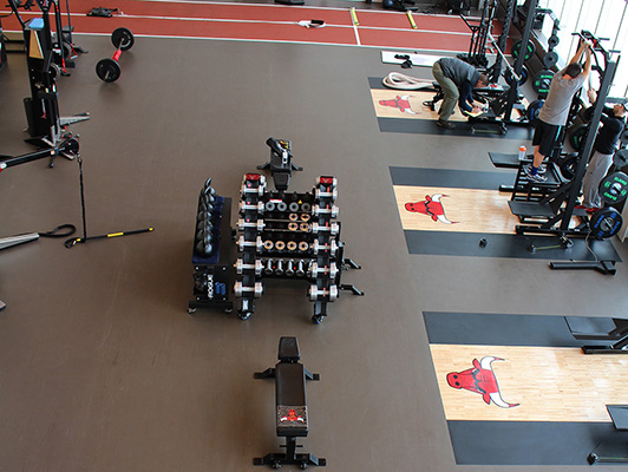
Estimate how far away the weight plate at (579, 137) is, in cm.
925.8
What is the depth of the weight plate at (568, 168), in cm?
905.5
